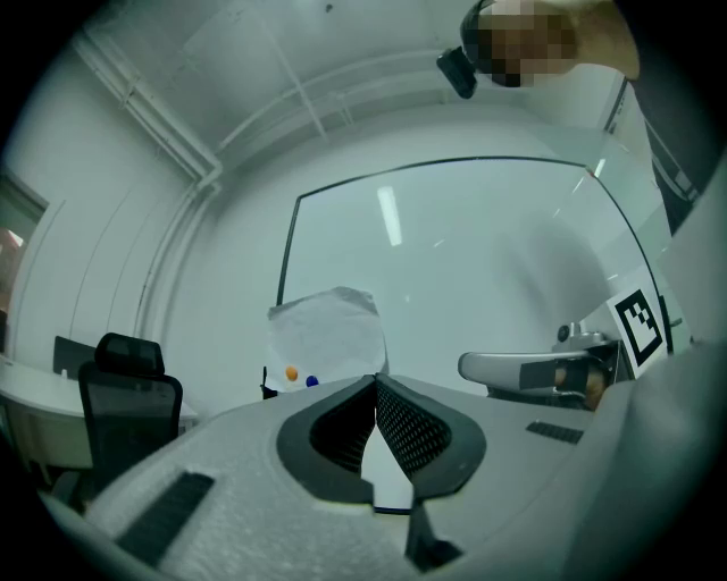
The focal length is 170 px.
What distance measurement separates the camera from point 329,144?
4.457 feet

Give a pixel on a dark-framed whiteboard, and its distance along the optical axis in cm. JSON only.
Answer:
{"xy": [489, 262], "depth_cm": 30.8}

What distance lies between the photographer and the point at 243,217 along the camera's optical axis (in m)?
1.303

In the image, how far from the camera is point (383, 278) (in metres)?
0.361

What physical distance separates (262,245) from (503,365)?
1.286 meters

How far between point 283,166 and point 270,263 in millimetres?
1305

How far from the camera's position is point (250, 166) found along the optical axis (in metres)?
1.726

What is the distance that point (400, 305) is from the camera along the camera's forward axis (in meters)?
0.332

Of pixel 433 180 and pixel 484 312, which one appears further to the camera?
pixel 433 180

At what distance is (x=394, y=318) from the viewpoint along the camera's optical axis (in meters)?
0.327

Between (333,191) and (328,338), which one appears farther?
(333,191)

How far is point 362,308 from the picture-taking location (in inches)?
12.64

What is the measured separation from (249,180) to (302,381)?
240.3 centimetres

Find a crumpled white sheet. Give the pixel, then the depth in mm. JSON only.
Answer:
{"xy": [327, 336], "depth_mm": 337}

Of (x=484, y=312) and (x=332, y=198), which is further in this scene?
(x=332, y=198)

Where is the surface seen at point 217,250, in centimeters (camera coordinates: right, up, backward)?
(-138.1, 37.1, -126.0)

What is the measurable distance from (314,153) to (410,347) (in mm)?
1885

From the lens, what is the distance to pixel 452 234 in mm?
352

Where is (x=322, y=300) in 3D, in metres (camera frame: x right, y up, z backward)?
(-0.097, -0.021, -0.356)
